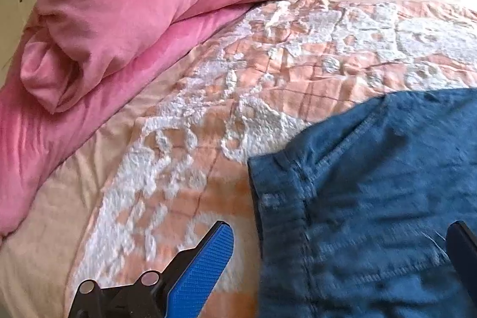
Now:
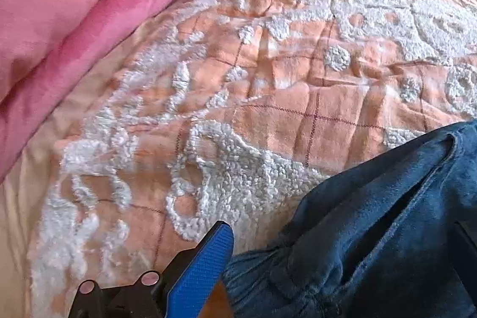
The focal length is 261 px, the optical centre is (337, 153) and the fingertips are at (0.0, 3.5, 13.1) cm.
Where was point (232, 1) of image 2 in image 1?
[262, 31]
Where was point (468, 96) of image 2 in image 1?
[424, 83]
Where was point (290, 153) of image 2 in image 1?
[296, 115]
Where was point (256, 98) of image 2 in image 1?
[277, 87]
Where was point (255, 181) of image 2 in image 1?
[275, 129]
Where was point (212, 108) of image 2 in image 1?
[251, 93]
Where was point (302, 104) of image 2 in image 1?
[304, 88]
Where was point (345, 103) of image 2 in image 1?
[329, 87]
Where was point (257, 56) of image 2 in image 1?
[280, 66]
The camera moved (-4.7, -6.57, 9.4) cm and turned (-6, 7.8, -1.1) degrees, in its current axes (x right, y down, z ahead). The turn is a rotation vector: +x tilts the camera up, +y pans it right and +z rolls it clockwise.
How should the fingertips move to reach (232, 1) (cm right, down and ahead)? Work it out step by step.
Match in image 1: (262, 31)
Lens distortion: too large to triangulate
Depth by eye ≈ 24.5 cm
Right of the camera ≈ -12.1 cm
Down from the camera ≈ -17.5 cm
From the fingertips = (right, down, depth) - fingertips = (-12.1, -17.5, 24.5) - (0.0, 3.5, 13.1) = (-12.1, -21.0, 11.4) cm
Between the fingers? no
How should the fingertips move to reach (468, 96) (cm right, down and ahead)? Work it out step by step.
Match in image 1: (424, 83)
Lens distortion: too large to triangulate
Depth by eye ≈ 20.1 cm
Right of the camera ≈ 11.2 cm
Down from the camera ≈ -4.9 cm
From the fingertips = (right, down, depth) - fingertips = (11.2, -4.9, 20.1) - (0.0, 3.5, 13.1) = (11.2, -8.4, 7.0) cm
Between the fingers? no
